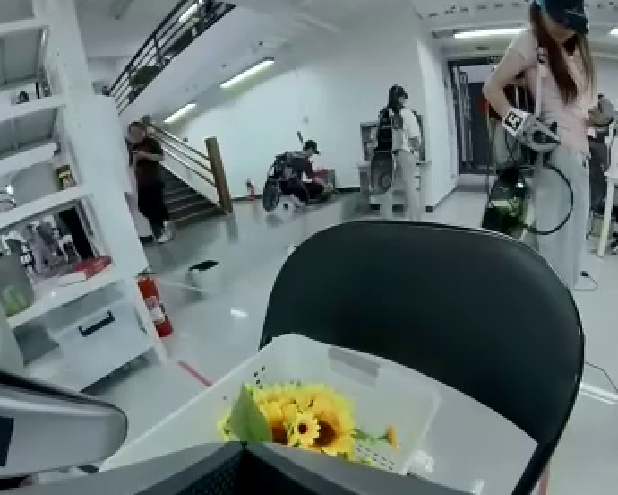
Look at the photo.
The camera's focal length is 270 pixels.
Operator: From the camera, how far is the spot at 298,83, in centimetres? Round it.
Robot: 429 centimetres from the camera.
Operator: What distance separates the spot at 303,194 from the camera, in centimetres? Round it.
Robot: Around 385 centimetres.
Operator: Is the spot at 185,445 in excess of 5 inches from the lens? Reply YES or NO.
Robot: YES
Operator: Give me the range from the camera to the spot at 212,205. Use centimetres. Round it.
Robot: 449 centimetres from the camera.
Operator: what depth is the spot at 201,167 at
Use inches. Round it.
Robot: About 180 inches.
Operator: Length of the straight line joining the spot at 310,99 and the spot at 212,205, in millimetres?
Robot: About 2346 millimetres.
